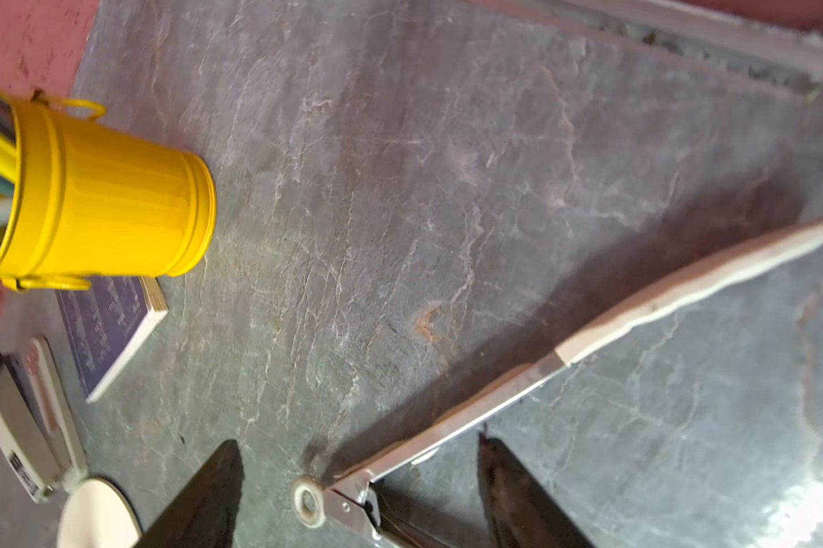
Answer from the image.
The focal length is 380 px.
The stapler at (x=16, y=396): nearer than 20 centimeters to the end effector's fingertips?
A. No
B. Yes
A

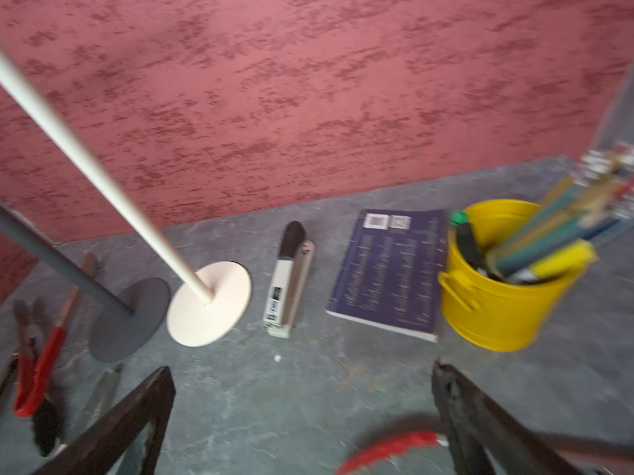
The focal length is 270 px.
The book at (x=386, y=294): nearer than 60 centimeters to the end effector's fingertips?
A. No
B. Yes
B

